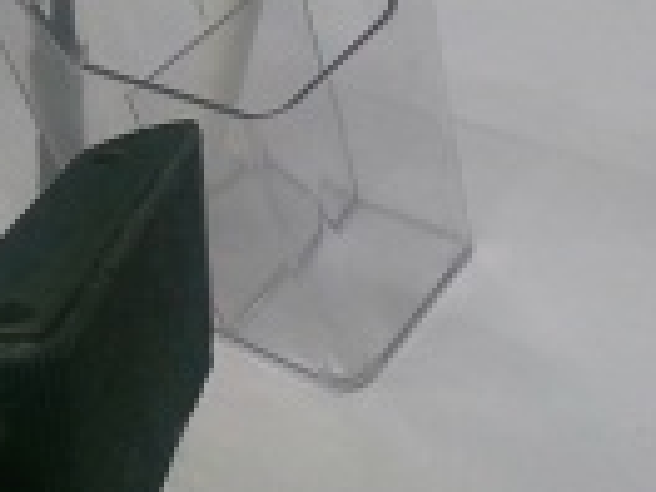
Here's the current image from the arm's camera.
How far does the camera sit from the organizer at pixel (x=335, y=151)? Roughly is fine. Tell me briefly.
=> The organizer at pixel (x=335, y=151) sits about 9 inches away.
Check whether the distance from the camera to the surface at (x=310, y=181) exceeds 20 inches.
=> no
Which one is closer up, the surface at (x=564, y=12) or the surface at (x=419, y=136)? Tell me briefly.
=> The surface at (x=419, y=136) is closer.
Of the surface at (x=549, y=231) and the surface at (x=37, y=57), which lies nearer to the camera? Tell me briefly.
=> The surface at (x=37, y=57) is closest.
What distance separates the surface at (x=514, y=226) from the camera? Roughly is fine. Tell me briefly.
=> The surface at (x=514, y=226) sits about 12 inches away.
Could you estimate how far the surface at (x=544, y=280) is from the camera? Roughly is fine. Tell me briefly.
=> It's about 11 inches away.
